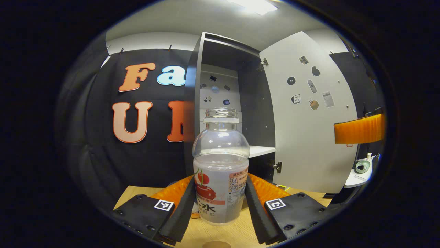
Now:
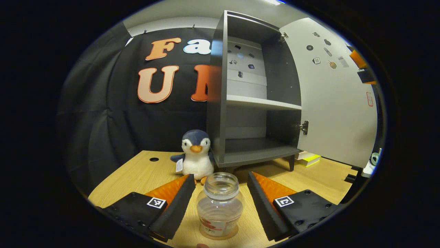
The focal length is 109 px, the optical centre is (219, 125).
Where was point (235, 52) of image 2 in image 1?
[210, 86]
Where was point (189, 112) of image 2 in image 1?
[167, 152]
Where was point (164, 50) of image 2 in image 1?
[137, 79]
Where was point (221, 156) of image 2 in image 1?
hidden
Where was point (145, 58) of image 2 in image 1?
[119, 89]
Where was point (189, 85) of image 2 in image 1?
[164, 124]
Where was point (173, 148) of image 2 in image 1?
[156, 185]
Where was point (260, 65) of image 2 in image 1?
[235, 99]
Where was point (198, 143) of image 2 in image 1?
hidden
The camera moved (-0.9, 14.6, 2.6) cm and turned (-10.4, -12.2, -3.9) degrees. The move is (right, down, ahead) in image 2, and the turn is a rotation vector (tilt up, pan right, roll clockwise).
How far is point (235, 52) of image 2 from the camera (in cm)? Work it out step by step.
Same point in image 1: (210, 86)
Lens distortion: too large to triangulate
Depth ≈ 54.5 cm
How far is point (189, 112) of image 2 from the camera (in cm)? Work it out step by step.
Same point in image 1: (167, 152)
Lens distortion: too large to triangulate
Depth ≈ 65.9 cm
